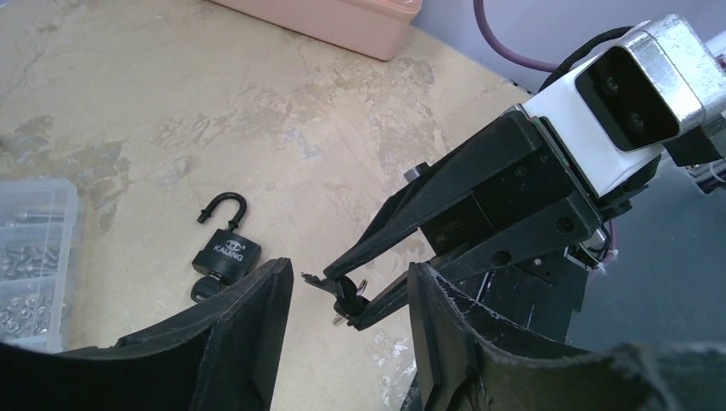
Q: I want the one farther from the camera, the table at (128, 103) or the black padlock at (223, 247).
A: The table, by depth.
Q: I want the one farther from the camera, pixel (668, 327) or pixel (303, 300).
A: Pixel (668, 327), by depth.
Q: I want the one farther from the camera, pixel (318, 134) or pixel (484, 313).
A: Pixel (318, 134), by depth.
Q: I want the one farther from the camera, pixel (624, 93) or pixel (336, 192).
A: Pixel (336, 192), by depth.
